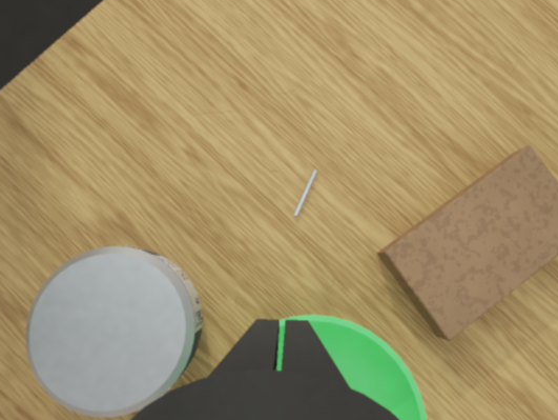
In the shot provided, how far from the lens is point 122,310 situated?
0.758 feet

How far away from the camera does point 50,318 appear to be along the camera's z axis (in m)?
0.230

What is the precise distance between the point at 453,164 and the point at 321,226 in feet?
0.310

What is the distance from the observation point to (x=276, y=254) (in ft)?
0.891

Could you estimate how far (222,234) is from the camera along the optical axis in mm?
272

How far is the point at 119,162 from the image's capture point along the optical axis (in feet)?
0.908

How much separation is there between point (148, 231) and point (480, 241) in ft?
0.640

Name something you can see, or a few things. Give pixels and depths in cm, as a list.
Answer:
- box (484,242): 25.4 cm
- can (112,331): 23.0 cm

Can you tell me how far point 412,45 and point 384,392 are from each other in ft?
0.710

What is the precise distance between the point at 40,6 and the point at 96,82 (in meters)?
0.527

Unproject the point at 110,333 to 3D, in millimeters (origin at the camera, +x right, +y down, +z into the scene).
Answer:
(-85, 62, 229)

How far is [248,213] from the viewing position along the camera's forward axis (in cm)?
27.5

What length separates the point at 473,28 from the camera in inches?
11.62

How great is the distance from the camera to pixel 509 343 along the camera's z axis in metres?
0.268

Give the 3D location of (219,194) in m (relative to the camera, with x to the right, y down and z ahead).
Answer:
(-0.037, -0.010, 0.276)
